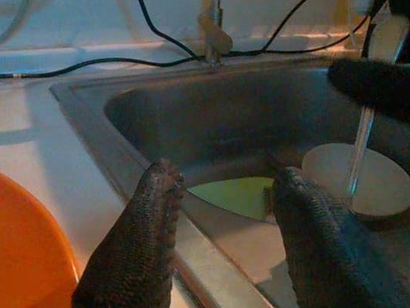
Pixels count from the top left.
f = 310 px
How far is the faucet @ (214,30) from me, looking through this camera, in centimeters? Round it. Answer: 47
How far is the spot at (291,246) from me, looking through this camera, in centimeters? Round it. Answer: 8
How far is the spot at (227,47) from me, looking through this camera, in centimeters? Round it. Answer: 49
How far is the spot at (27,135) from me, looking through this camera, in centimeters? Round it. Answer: 28
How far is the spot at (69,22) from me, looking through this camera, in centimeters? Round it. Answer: 45
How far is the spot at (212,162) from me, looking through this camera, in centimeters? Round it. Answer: 54
